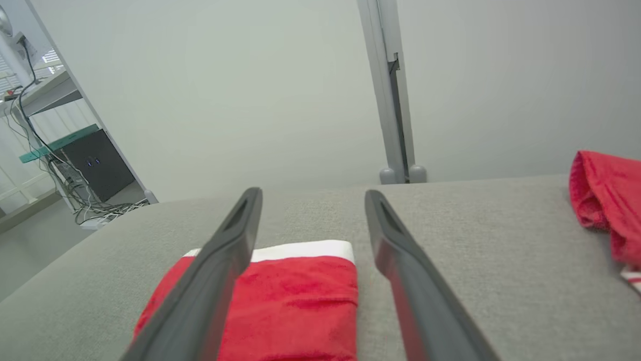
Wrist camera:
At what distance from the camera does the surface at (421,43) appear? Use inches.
20.0 inches.
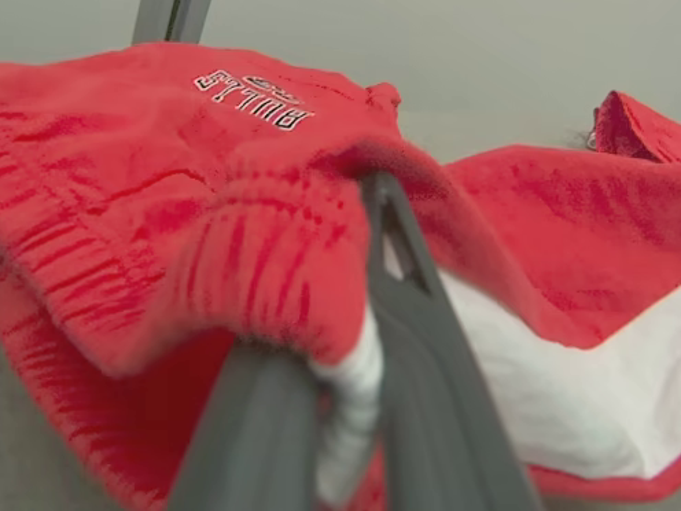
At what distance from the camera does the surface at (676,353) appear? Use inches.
8.2 inches.
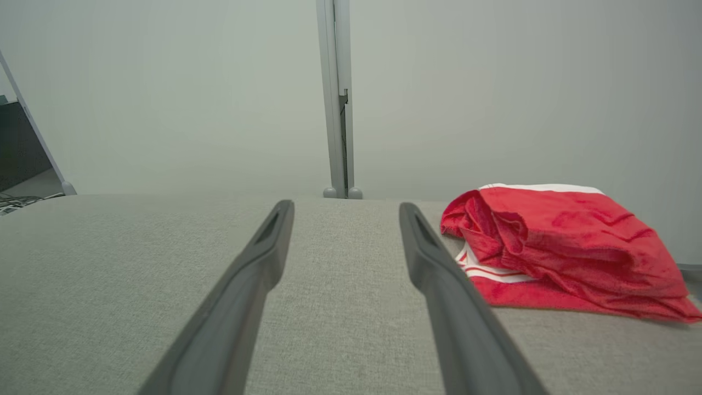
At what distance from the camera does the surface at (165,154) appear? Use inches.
31.6 inches.
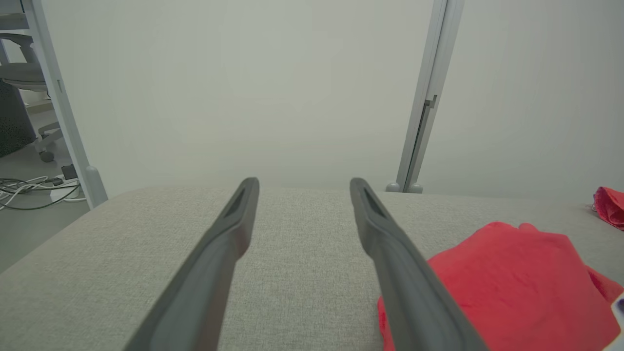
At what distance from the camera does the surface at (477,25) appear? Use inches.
21.6 inches.
